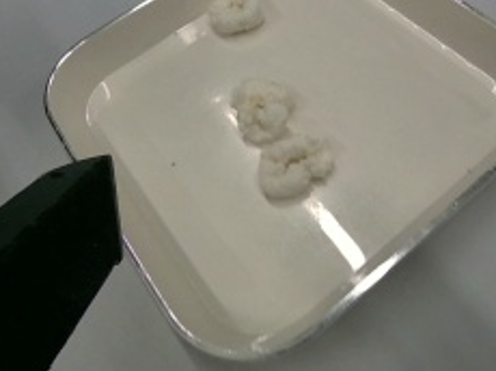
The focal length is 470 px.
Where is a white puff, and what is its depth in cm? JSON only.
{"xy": [236, 11], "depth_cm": 20.4}
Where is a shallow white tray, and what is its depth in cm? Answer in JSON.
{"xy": [419, 85], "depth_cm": 18.3}
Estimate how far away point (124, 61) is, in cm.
20.7
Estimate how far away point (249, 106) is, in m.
0.176
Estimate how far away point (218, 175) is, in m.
0.173
